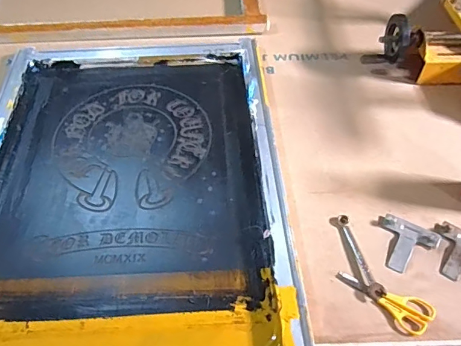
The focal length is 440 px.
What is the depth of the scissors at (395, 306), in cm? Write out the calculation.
Edge pixels: (337, 278), (435, 316)
True size across the view ≈ 14.5 cm
Apparent size = √((435 - 337)² + (316 - 278)²) = 105 px
Distance from the camera = focal length · true size / apparent size = 440 · 14.5 / 105 = 60.8 cm
